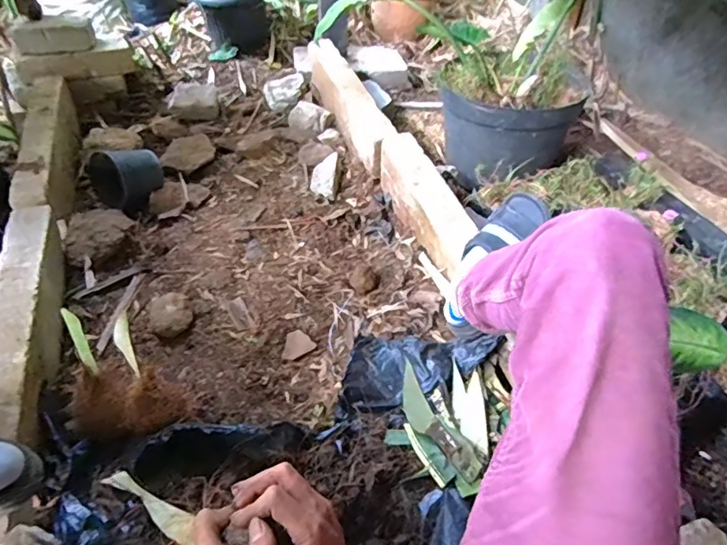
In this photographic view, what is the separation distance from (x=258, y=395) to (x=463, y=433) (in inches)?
14.21

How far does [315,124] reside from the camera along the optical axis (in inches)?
61.23

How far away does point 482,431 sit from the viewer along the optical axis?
807 mm

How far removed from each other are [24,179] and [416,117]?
115.6 centimetres

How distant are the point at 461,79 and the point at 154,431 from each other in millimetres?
1050

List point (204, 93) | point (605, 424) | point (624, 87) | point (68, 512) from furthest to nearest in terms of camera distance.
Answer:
point (624, 87)
point (204, 93)
point (68, 512)
point (605, 424)

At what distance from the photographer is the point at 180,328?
1.024 meters

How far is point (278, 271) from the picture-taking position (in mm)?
1146

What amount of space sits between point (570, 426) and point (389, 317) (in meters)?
0.665

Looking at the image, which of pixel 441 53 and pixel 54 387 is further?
pixel 441 53

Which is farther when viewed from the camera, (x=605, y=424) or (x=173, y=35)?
(x=173, y=35)

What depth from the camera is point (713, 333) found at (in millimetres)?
586

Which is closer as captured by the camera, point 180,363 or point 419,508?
point 419,508

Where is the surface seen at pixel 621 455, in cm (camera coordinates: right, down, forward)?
(18.8, 13.3, 38.3)

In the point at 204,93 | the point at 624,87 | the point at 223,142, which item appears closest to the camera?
the point at 223,142

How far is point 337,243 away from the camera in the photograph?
1.235 meters

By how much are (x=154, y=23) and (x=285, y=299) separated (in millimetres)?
1506

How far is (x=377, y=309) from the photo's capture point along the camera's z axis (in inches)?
41.37

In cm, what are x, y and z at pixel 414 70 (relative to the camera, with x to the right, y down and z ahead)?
(20.3, -80.7, 210.1)

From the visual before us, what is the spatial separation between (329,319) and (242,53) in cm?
129.1

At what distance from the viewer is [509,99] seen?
1293mm

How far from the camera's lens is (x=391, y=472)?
762 millimetres

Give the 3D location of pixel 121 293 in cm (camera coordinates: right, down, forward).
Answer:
(-50.8, 4.4, 110.7)
